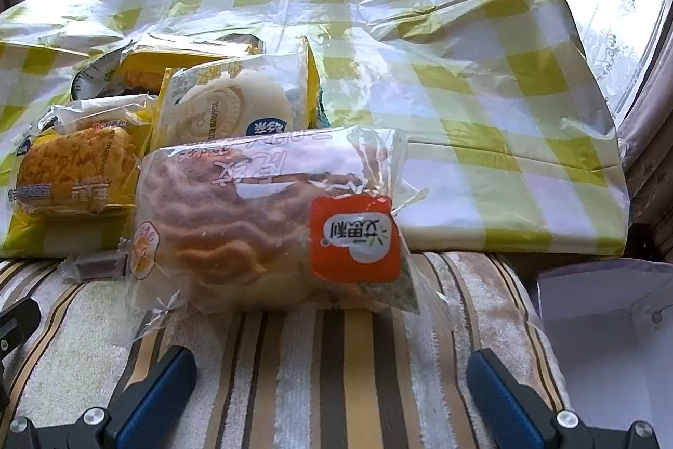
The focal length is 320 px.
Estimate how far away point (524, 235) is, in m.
0.18
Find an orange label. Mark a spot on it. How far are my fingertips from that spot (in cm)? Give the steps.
Where the fingertips would meet: at (333, 347), depth ~ 12.9 cm
Orange label: at (353, 233), depth ~ 9.3 cm
Ahead = object depth - fingertip depth = 9.3 - 12.9 = -3.6 cm
Right of the fingertips ~ 0.6 cm
Down from the fingertips ~ -4.4 cm
Distance = sqrt(ahead**2 + right**2 + down**2) = sqrt((-3.6)**2 + 0.6**2 + (-4.4)**2) = 5.7 cm
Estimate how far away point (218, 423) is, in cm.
8.7
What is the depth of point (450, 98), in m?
0.25
